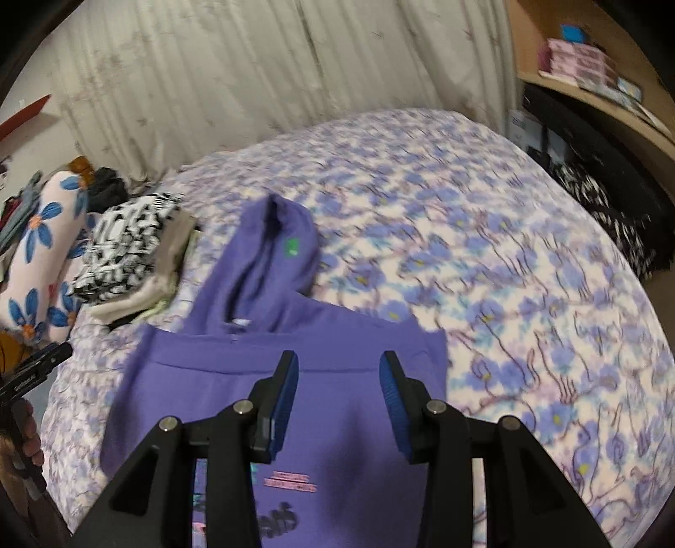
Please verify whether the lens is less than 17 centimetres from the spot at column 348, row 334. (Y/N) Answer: N
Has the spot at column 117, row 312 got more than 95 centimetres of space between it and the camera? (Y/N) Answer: N
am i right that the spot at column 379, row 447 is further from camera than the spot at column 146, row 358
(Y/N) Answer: N
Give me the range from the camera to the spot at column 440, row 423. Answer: 6.8 centimetres
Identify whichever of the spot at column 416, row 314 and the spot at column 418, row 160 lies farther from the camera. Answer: The spot at column 418, row 160
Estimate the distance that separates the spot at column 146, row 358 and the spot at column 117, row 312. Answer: 22.6 centimetres
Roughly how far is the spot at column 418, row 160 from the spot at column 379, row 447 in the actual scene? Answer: 60.9 centimetres
